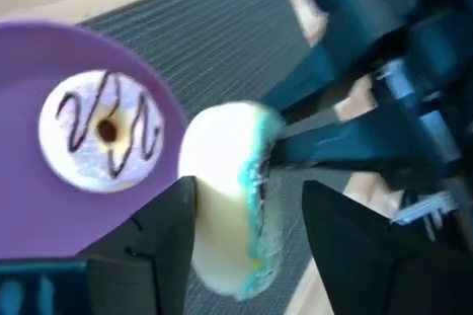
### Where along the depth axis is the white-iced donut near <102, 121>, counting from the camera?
About 21.5 cm.

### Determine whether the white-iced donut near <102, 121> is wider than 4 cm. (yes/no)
Yes.

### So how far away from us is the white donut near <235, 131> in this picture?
About 11.3 cm.

